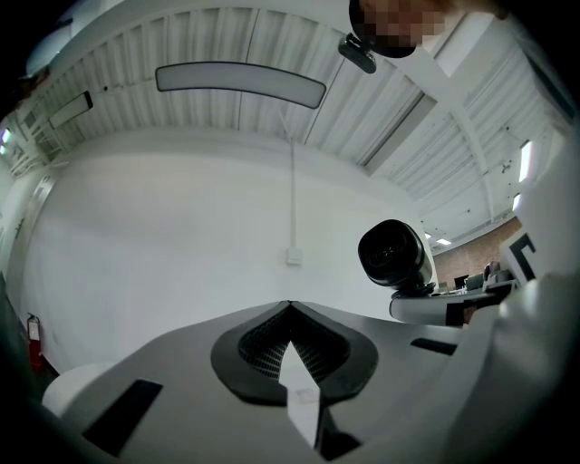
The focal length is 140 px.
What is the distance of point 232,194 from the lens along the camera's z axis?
2.738 feet

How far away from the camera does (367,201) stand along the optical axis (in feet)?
4.011

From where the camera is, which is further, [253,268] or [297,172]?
[297,172]

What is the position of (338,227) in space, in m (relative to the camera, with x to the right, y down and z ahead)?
(0.347, -0.033, 0.963)

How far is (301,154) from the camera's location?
48.23 inches

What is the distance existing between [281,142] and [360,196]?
94.5cm

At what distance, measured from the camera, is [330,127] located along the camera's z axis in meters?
1.138

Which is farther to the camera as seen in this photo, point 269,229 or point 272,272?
point 269,229

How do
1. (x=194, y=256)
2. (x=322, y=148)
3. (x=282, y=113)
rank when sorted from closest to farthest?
(x=194, y=256)
(x=282, y=113)
(x=322, y=148)

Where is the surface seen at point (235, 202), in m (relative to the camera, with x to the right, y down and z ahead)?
(-0.349, -0.189, 0.815)

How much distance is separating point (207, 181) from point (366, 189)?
1461 millimetres

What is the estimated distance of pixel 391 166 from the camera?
1.446 metres

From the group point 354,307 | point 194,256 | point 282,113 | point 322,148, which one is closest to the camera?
point 194,256

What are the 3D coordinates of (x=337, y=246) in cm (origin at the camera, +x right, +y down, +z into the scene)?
(31.7, 9.2, 89.4)

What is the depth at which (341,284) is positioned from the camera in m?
0.787

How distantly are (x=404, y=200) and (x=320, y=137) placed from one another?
4.761 feet

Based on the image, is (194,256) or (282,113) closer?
(194,256)

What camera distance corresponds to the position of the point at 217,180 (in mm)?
845

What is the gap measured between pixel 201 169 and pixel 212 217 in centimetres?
43.8

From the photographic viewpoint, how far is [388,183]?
160.2cm

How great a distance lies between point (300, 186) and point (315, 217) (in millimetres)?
284

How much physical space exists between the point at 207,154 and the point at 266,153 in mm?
497

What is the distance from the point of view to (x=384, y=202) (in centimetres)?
134.1
